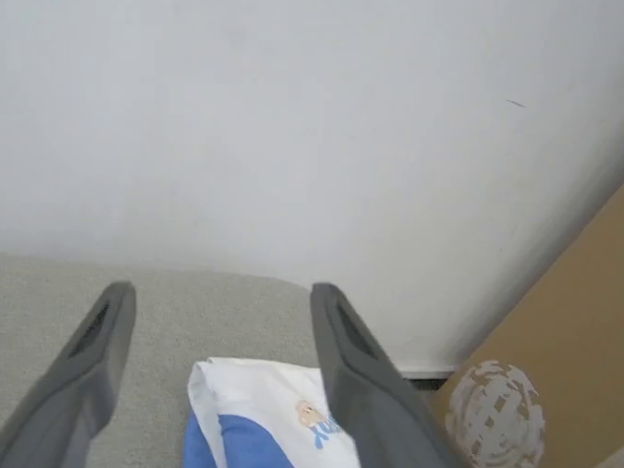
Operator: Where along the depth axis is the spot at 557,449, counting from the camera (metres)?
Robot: 0.749 metres
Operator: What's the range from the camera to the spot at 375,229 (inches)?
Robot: 26.7 inches
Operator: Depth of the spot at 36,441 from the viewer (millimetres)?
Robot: 60 millimetres
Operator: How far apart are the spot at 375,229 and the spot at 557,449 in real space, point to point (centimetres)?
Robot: 43.8 centimetres
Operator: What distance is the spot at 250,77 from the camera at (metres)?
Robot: 0.468 metres
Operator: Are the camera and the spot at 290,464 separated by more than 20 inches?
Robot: no
